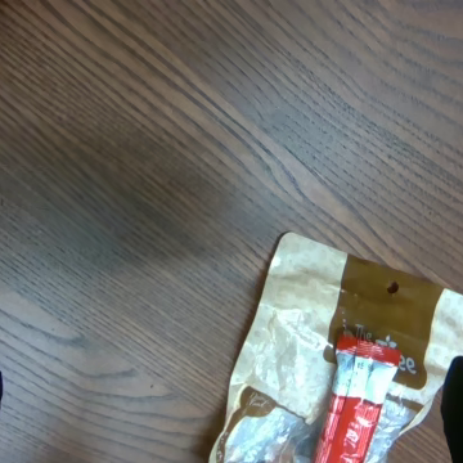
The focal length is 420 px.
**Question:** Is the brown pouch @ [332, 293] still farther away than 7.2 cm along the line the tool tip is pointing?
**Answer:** yes

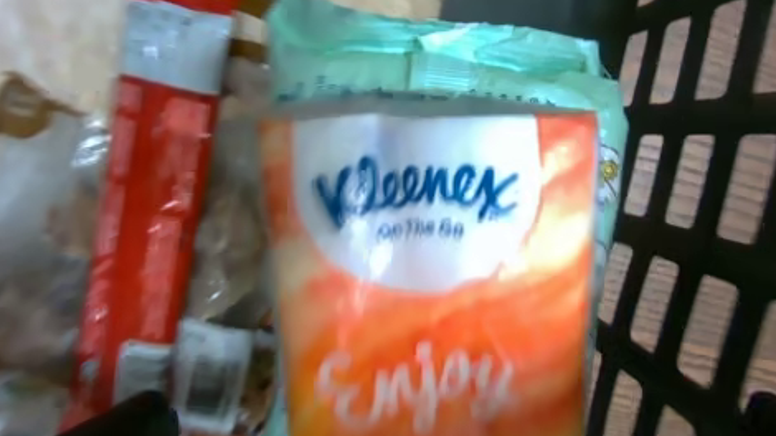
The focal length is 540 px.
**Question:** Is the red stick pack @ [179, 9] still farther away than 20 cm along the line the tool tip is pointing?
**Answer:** no

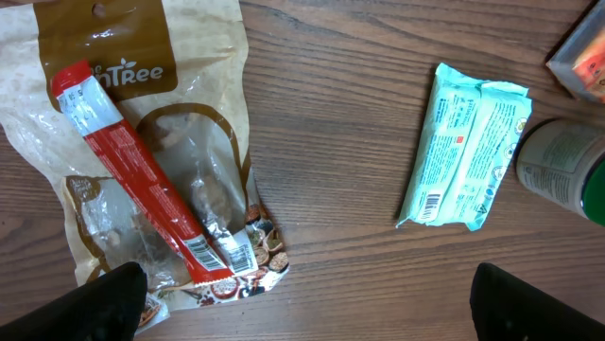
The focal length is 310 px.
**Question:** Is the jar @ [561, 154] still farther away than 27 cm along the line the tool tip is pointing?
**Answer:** no

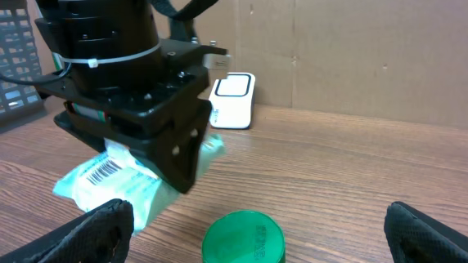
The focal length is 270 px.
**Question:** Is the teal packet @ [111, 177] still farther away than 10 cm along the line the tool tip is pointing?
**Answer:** no

